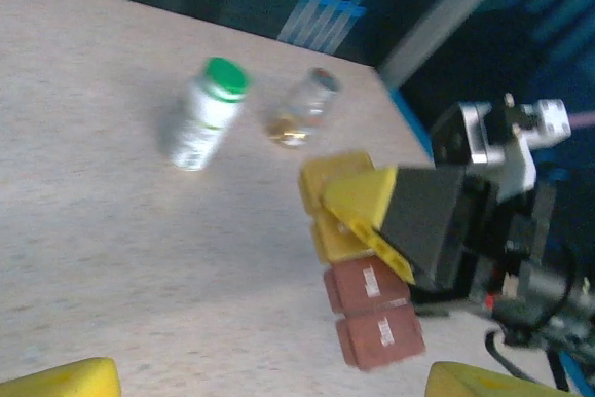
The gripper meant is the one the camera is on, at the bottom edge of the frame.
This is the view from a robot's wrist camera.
Report fingertip-to-grey cap at column 325, row 79 range. A rough figure will do. Don't use digits. -> forty-two centimetres
What planar move lines the claw up with the green cap at column 226, row 77, no forward motion? A rough figure will do. Don't use digits. -> four centimetres left, four centimetres up
Would the green cap at column 226, row 77 remain out ahead of the end effector after it moves 58 centimetres forward? -> no
